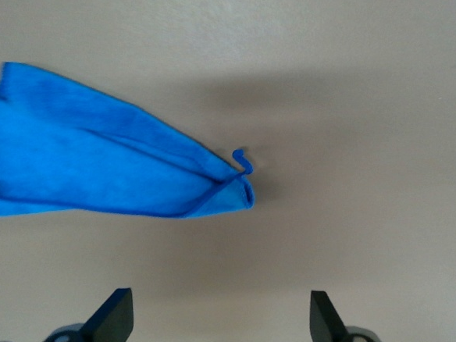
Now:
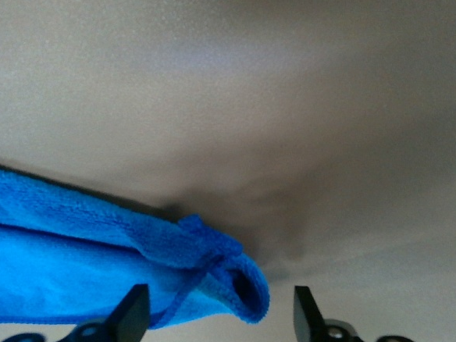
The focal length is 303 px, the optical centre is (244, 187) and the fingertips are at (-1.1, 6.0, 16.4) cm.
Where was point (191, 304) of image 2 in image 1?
[214, 203]
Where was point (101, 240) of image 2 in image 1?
[175, 159]
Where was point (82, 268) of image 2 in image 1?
[156, 175]
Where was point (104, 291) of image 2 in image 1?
[159, 190]
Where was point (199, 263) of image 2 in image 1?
[226, 178]
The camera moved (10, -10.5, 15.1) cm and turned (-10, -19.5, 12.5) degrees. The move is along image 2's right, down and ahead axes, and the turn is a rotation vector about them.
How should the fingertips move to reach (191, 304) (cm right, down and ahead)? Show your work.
In image 1: (214, 203)
Lens distortion: small
Without the rotation = (214, 203) rotated by (10, 19.5, -12.5) degrees = (317, 144)
Shift in y = 144 - 304 = -160 px
Pixels from centre = 144 - 187 = -43 px
Depth = (focal length × move down - pixels from centre × move ahead) / shift = (303 × (-10.5) - (-43) × 15.1) / (-160) = (-3181.5 - (-649.3)) / (-160) = -2532.2 / (-160) = 15.8 cm
Right of the camera = (x - centre x) × depth / focal length = (191 - 244) × 15.8 / 303 = -2.8 cm
Down from the camera = (y - centre y) × depth / focal length = (304 - 187) × 15.8 / 303 = 6.1 cm
From the fingertips = (right, down, depth) - fingertips = (-2.8, 6.1, 15.8) - (-1.1, 6.0, 16.4) = (-1.7, 0.1, -0.6) cm
Between the fingers? yes
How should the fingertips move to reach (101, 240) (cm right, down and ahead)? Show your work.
In image 1: (175, 159)
Lens distortion: small
Without the rotation = (175, 159) rotated by (10, 19.5, -12.5) degrees = (268, 110)
Shift in x = 268 - 101 = 167 px
Pixels from centre = 268 - 244 = 24 px
Depth = (focal length × move right - pixels from centre × move ahead) / shift = (303 × 10 - 24 × 15.1) / 167 = (3030 - 362.4) / 167 = 2667.6 / 167 = 16.0 cm
Right of the camera = (x - centre x) × depth / focal length = (101 - 244) × 16.0 / 303 = -7.6 cm
Down from the camera = (y - centre y) × depth / focal length = (240 - 187) × 16.0 / 303 = 2.8 cm
From the fingertips = (right, down, depth) - fingertips = (-7.6, 2.8, 16.0) - (-1.1, 6.0, 16.4) = (-6.5, -3.2, -0.4) cm
Between the fingers? no
